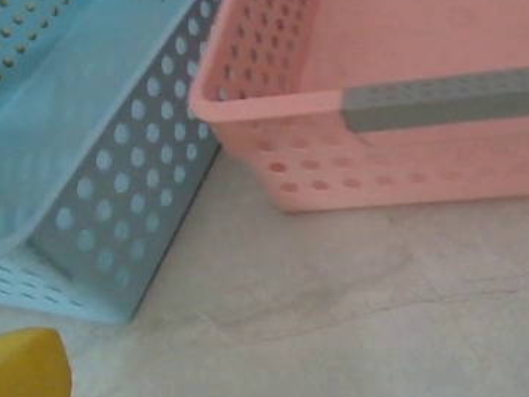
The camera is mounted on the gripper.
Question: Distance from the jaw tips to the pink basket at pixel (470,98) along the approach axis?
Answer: Approx. 11.0 centimetres.

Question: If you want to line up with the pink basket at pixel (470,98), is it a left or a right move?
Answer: The pink basket at pixel (470,98)? right.

